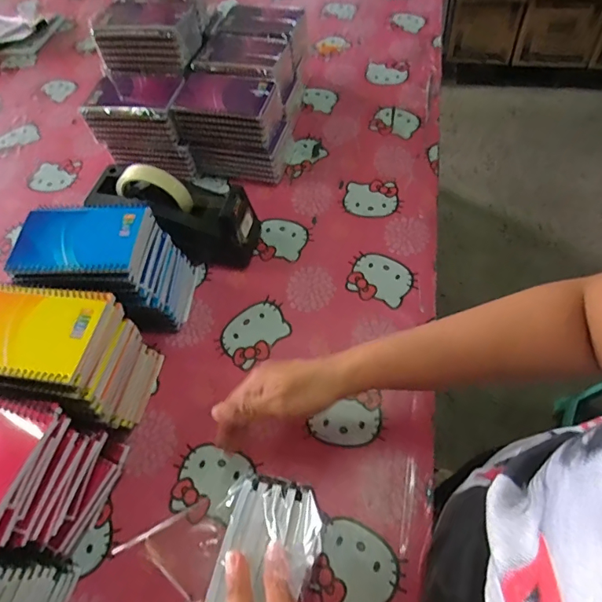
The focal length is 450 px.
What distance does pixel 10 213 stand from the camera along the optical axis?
70.2 centimetres

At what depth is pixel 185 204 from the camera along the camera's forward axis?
558 millimetres

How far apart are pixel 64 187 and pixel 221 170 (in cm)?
25.8

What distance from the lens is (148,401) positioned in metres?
0.52

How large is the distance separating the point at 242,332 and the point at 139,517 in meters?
0.22

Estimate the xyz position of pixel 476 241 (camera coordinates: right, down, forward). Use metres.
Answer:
(0.674, -0.228, 1.693)

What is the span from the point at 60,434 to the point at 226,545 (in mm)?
184

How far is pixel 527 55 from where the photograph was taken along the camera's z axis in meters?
1.94

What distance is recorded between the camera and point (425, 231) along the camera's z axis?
0.61 metres

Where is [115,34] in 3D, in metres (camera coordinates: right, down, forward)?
(-0.267, -0.385, 0.644)

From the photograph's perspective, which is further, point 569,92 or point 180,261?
point 569,92

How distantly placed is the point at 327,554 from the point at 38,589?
0.803 feet

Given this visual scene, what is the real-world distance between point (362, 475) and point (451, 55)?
213.4 cm

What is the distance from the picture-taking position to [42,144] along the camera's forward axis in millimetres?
790

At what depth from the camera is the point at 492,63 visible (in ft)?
6.65

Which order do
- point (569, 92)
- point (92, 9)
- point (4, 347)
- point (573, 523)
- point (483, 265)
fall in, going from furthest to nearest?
1. point (569, 92)
2. point (483, 265)
3. point (92, 9)
4. point (4, 347)
5. point (573, 523)

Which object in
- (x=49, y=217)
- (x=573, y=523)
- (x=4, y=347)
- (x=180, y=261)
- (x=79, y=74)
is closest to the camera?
(x=573, y=523)

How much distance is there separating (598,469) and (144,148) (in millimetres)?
669

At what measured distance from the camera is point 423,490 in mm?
445

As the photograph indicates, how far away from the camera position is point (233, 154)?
25.85 inches

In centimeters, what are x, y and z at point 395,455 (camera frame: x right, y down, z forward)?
(9.8, 15.8, 46.4)

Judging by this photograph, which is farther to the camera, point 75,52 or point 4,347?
point 75,52

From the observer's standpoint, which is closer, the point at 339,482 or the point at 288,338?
the point at 339,482
